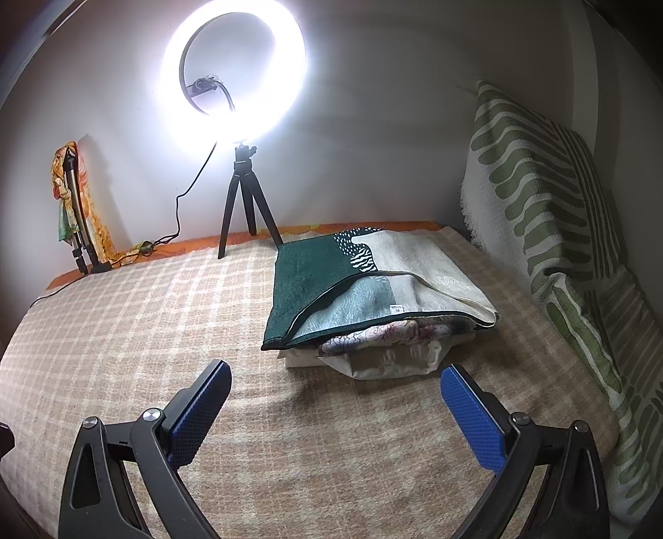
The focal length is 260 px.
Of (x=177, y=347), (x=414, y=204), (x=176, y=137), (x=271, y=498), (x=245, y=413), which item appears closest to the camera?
(x=271, y=498)

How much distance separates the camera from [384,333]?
239mm

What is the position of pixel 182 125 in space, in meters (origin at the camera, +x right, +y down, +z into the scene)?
(-0.307, -0.324, 0.368)

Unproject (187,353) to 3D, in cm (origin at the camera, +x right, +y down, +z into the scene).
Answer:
(-17.6, 8.0, 26.2)

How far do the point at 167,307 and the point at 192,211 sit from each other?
0.27m

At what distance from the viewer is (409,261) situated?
1.076 ft

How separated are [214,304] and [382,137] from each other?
0.47 m

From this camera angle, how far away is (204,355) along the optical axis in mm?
262

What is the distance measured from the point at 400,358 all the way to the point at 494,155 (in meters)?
0.51

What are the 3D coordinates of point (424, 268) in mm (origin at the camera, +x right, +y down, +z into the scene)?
(120, -25, 328)

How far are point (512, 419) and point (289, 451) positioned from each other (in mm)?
191

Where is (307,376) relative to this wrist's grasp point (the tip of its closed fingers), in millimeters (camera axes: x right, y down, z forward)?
(-29, 57, 125)

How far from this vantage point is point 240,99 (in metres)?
0.37

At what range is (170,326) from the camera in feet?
0.96

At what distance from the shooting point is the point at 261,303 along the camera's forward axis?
0.34 metres

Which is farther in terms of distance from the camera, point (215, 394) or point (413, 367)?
point (413, 367)

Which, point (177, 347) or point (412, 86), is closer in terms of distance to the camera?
point (177, 347)

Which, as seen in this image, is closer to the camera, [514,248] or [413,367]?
[413,367]

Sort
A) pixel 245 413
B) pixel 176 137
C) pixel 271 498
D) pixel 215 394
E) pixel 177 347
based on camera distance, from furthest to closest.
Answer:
1. pixel 176 137
2. pixel 177 347
3. pixel 245 413
4. pixel 271 498
5. pixel 215 394

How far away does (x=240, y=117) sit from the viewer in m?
0.31

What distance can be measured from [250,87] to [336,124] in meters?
0.19

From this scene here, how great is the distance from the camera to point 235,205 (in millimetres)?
509

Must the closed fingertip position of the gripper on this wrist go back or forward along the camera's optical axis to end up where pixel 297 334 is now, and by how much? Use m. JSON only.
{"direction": "forward", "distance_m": 0.103}

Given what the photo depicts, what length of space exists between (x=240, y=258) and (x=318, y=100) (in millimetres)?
346

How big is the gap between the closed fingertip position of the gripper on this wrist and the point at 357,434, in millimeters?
124

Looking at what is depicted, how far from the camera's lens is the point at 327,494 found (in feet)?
0.52

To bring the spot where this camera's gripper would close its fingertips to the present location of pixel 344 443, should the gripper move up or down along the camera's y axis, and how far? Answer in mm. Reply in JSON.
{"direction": "down", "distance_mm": 103}
